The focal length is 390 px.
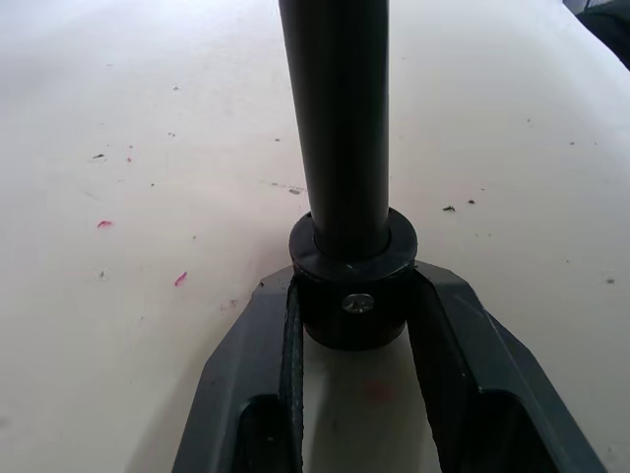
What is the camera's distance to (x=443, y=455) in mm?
69

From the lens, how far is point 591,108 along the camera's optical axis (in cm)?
17.9

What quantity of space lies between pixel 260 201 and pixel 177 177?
0.04m

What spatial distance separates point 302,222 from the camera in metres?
0.09

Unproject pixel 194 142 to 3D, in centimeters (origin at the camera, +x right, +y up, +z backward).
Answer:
(-5.2, 4.0, -16.6)

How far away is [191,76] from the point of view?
0.22 meters

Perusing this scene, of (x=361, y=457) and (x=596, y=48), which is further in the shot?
(x=596, y=48)

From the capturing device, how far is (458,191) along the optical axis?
13.7cm

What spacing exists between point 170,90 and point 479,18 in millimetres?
229

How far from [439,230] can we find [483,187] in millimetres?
30

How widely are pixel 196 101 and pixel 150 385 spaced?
148 millimetres

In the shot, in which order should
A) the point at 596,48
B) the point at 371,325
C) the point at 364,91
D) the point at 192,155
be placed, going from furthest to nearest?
the point at 596,48
the point at 192,155
the point at 371,325
the point at 364,91

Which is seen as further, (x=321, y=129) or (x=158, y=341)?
(x=158, y=341)

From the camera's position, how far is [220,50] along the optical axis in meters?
0.24

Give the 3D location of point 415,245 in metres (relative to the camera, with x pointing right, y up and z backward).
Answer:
(0.021, -0.002, -0.081)

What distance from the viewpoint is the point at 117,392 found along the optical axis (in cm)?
9.0

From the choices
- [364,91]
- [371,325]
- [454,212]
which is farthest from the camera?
[454,212]

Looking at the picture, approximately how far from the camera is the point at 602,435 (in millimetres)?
78

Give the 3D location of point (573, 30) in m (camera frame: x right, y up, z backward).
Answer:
(0.175, 0.140, -0.261)

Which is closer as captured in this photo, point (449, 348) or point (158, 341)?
point (449, 348)

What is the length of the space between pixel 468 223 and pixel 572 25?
24.0 cm

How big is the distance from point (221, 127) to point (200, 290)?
9.2cm

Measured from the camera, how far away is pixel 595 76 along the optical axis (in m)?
0.21
